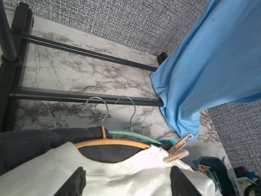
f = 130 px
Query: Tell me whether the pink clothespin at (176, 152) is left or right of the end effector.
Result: Right.
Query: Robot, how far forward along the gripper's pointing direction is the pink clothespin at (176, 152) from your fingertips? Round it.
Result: ~13 centimeters.
